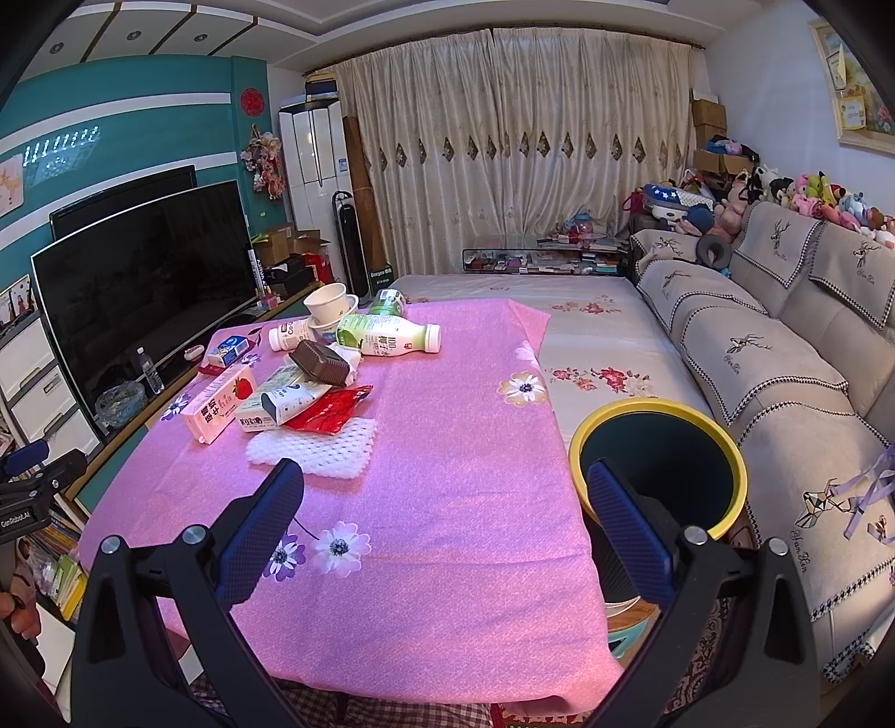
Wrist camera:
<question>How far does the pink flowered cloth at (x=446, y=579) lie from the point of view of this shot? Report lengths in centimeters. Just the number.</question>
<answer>22.1</answer>
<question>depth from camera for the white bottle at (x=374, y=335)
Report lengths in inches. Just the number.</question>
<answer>19.0</answer>
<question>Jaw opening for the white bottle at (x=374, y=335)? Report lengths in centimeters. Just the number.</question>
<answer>5.8</answer>
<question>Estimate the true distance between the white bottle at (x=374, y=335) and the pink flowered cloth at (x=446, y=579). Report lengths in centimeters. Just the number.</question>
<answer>34.7</answer>
